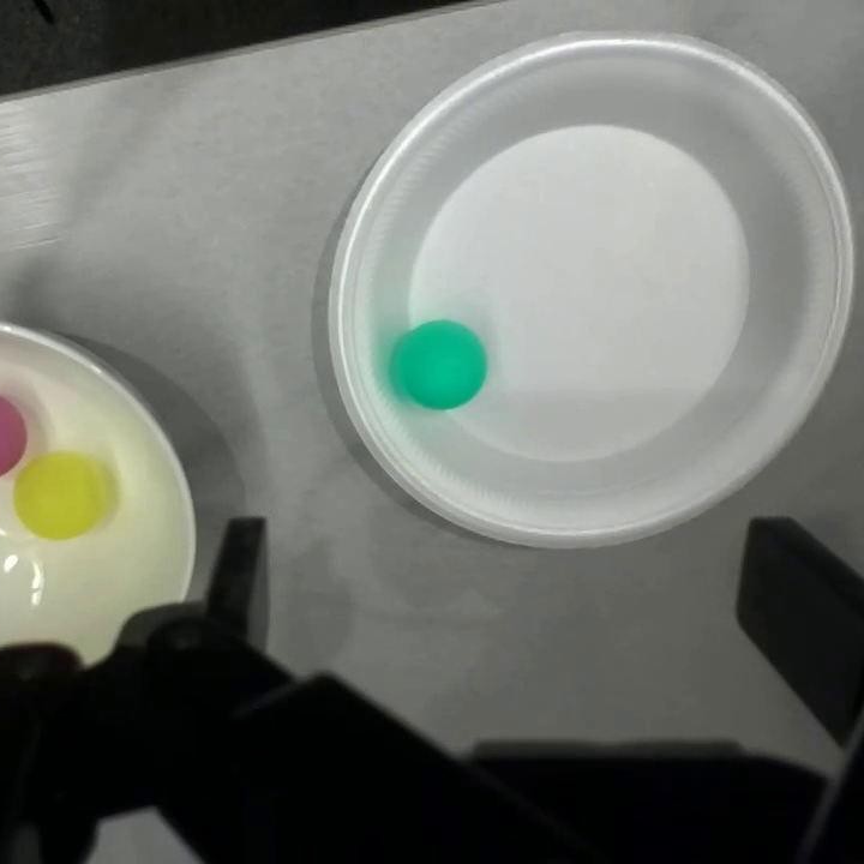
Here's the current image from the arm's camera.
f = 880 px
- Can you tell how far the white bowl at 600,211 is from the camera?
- ~38.8 centimeters
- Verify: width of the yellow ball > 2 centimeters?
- yes
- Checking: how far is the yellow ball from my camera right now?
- ~38.9 centimeters
